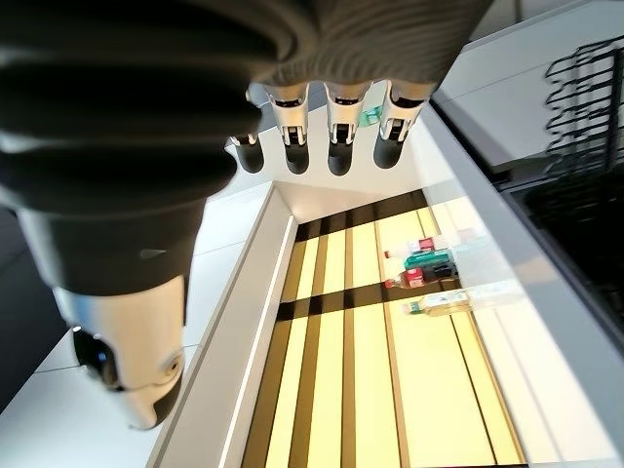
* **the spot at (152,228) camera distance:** 64mm
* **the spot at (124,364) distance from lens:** 73mm
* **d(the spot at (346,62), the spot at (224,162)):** 43mm
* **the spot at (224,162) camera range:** 70mm
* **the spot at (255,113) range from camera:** 73mm
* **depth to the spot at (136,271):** 66mm
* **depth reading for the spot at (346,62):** 81mm
